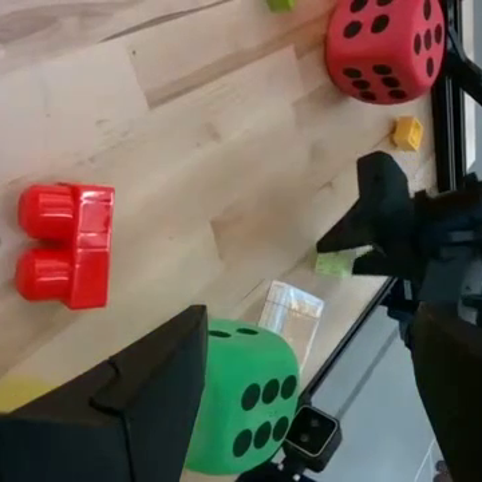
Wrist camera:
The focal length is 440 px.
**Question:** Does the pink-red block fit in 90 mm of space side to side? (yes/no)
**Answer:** Yes.

